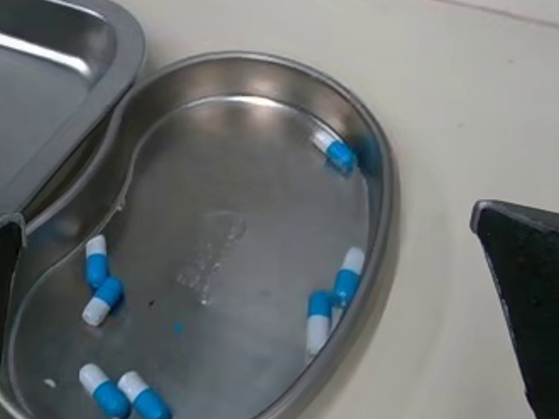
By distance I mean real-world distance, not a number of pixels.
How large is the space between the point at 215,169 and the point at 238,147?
15mm

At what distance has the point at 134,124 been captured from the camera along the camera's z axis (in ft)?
0.858

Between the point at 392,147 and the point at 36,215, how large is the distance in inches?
5.56

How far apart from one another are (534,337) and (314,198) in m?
0.164

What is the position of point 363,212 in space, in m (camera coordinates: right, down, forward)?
(0.030, 0.001, 0.248)

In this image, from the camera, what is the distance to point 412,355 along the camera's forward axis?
0.217 metres

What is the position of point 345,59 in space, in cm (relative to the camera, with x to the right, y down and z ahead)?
(2.9, -6.9, 30.8)

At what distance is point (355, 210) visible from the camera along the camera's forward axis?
249 millimetres

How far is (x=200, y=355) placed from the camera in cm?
21.2

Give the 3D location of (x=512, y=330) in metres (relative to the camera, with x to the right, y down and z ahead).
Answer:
(0.033, 0.017, 0.101)

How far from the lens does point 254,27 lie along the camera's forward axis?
0.321 m

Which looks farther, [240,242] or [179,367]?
[240,242]

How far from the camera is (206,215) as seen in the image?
25.0cm

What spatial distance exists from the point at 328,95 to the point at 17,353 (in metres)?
0.153

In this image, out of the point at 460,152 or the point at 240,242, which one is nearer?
the point at 240,242

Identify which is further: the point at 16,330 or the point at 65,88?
the point at 65,88

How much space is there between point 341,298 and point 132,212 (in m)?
0.083

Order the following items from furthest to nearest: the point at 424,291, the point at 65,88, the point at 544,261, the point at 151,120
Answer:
the point at 65,88, the point at 151,120, the point at 424,291, the point at 544,261

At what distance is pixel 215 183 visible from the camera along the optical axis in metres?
0.259

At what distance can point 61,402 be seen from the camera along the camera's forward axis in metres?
0.199

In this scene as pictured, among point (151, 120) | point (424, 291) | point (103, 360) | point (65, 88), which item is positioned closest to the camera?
point (103, 360)

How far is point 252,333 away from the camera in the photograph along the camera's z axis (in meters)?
0.219
